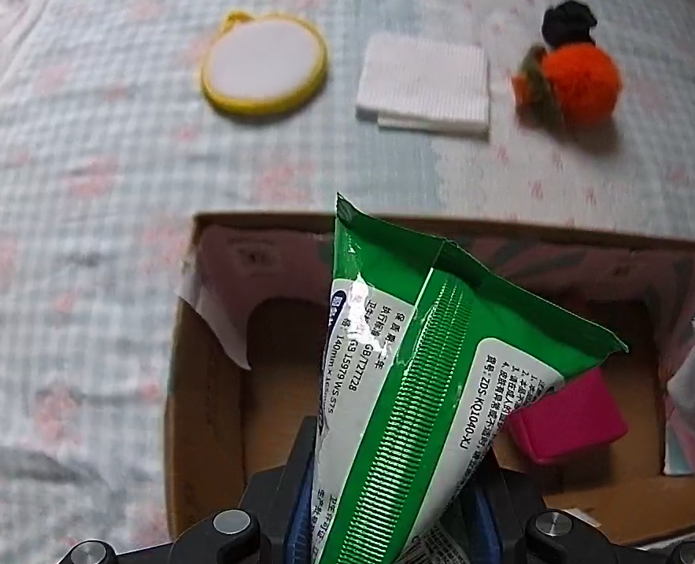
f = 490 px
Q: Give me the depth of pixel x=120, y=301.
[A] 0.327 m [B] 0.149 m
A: [A]
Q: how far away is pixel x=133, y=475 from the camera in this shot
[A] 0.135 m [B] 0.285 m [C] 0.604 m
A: [B]
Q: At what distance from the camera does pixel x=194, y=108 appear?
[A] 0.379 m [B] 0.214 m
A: [A]
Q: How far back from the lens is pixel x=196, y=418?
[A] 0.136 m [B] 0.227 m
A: [B]
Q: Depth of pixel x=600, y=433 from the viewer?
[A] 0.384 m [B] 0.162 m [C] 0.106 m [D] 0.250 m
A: [D]
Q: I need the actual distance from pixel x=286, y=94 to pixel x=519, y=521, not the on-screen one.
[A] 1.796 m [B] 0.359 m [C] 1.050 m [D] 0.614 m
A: [B]
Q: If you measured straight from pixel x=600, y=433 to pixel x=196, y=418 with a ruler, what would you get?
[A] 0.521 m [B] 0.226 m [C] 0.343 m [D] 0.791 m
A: [B]
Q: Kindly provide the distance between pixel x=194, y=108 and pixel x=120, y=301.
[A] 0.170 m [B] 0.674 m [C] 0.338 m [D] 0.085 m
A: [A]
